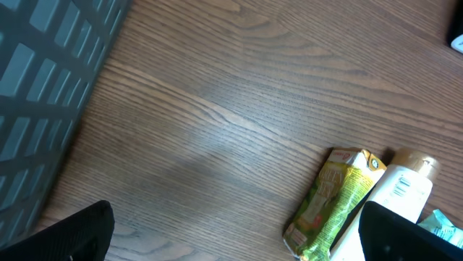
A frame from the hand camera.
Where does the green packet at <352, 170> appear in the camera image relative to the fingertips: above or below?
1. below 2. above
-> 2.
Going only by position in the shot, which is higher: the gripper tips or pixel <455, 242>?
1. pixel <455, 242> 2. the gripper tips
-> 2.
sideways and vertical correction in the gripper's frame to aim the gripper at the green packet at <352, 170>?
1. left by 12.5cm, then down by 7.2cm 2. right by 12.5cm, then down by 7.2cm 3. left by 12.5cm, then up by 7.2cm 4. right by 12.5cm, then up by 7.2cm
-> 2.
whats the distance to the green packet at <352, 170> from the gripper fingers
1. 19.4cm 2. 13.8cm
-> 1.
